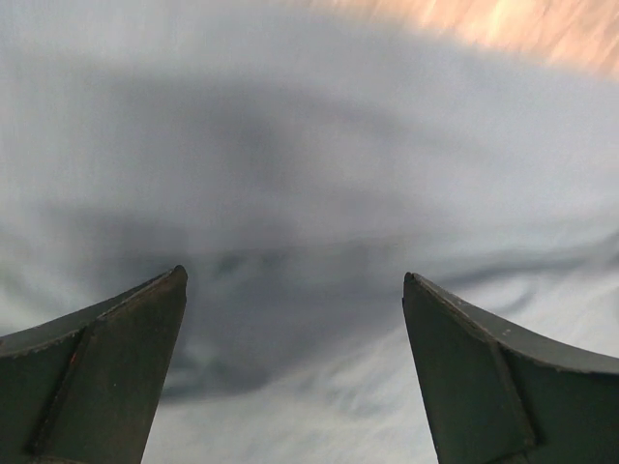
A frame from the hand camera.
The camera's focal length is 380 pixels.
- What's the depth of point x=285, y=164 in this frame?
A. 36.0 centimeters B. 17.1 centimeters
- B
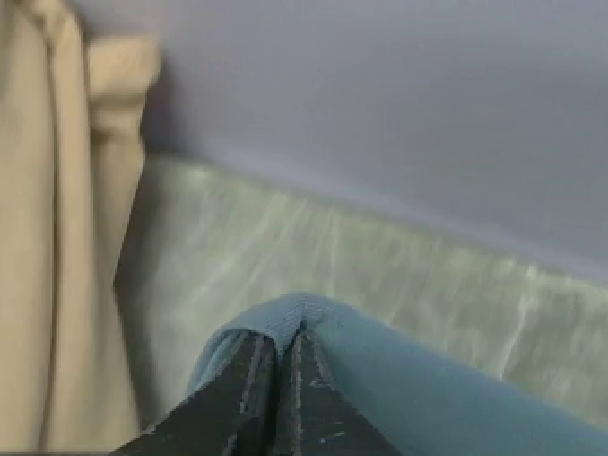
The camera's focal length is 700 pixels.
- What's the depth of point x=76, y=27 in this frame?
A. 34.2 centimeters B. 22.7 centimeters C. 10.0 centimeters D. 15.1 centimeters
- B
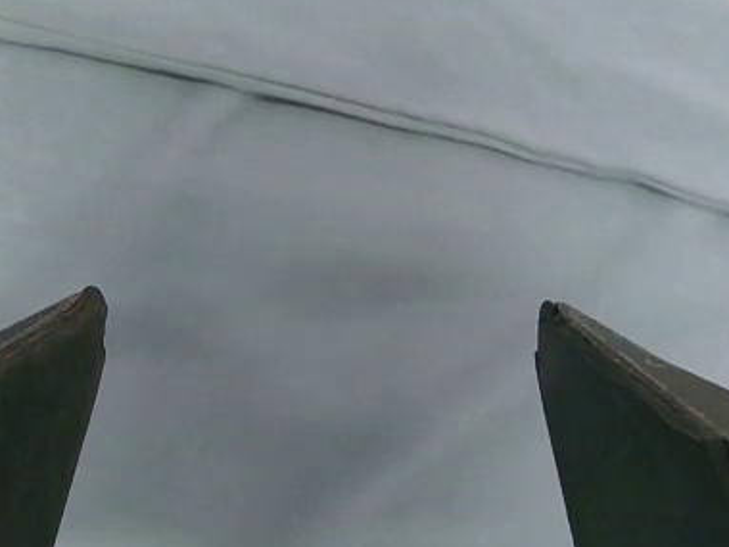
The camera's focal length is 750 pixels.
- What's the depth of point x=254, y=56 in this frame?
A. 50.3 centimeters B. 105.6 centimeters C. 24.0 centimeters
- C
